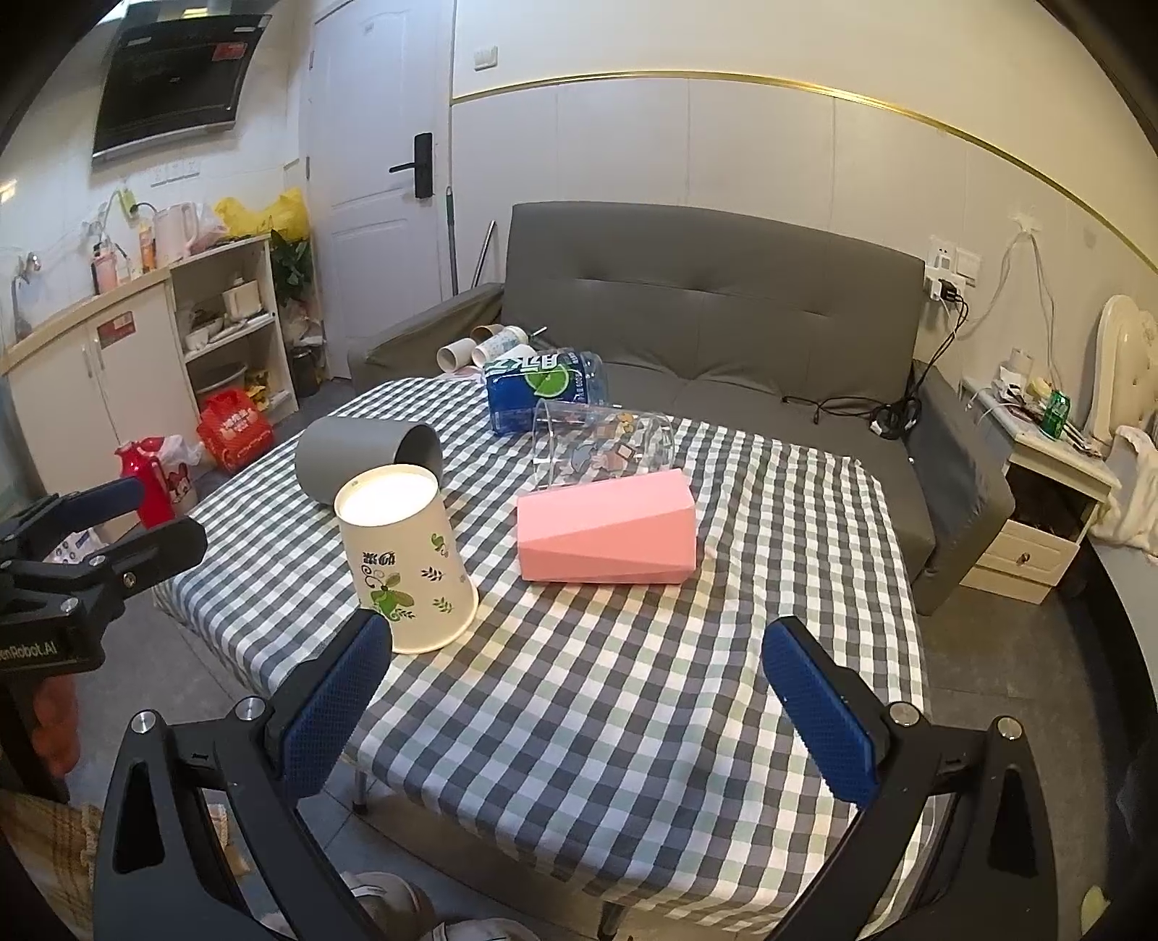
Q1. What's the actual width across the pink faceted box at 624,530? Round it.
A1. 2 in

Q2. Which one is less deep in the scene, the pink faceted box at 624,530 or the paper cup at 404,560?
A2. The paper cup

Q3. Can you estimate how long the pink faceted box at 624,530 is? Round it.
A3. 4 in

